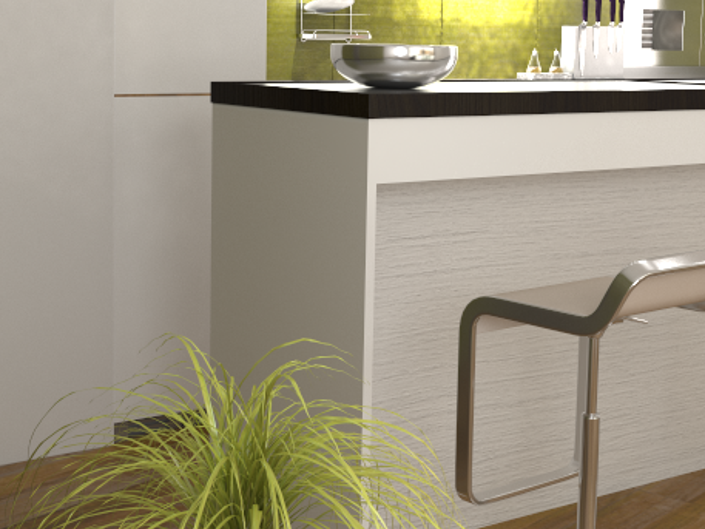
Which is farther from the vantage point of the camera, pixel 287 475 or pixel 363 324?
pixel 363 324

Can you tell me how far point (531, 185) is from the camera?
3513mm

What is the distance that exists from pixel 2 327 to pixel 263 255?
3.38ft

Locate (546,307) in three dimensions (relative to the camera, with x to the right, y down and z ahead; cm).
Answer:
(38, 8, 266)

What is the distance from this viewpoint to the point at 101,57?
13.1 ft

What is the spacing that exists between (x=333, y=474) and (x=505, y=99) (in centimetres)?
167

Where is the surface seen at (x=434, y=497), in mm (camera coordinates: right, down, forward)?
(204, 580, 3467)

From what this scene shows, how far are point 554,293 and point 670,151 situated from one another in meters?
0.88

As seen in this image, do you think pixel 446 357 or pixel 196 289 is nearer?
pixel 446 357

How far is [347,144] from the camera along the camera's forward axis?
298 centimetres

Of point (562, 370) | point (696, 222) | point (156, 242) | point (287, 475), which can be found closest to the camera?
point (287, 475)

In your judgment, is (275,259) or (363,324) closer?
(363,324)

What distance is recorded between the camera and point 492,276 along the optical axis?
3.48 meters

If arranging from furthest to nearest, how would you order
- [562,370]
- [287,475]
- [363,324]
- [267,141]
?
[562,370], [267,141], [363,324], [287,475]

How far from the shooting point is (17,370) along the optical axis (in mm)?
3977

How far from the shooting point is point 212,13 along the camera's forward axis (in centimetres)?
418

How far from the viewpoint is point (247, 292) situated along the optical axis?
3366 millimetres

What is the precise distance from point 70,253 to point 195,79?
66cm

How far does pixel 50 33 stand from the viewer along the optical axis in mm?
3877

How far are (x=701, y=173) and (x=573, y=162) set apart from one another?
0.76 metres

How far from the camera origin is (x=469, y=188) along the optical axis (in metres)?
3.39

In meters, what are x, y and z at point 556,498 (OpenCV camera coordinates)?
(0.55, 0.63, 3.73)

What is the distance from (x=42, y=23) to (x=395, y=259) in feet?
4.35
